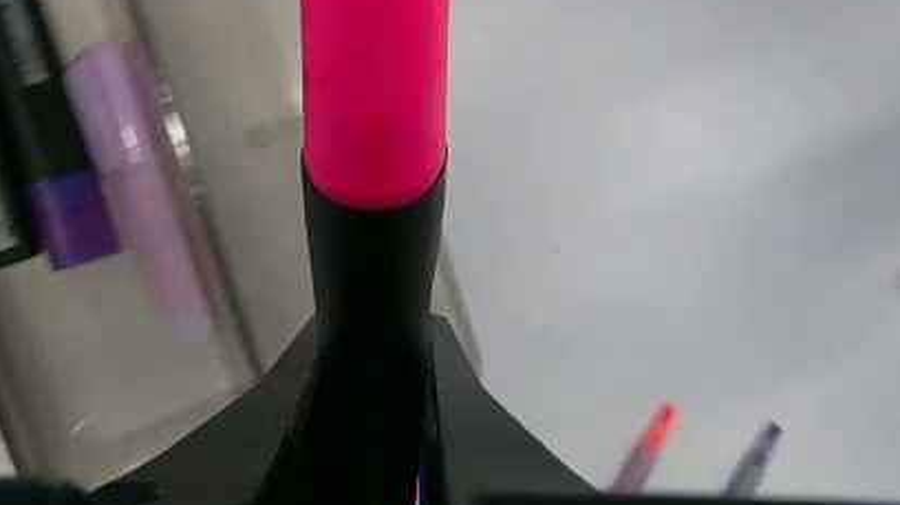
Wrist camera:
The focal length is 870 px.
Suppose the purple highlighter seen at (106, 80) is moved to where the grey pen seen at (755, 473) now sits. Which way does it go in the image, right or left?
Right.
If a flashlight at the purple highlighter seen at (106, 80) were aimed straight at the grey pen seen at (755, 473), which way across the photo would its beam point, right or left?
Right.
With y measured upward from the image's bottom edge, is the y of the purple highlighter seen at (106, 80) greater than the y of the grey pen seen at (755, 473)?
Yes.
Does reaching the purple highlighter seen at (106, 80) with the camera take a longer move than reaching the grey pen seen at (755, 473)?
No.
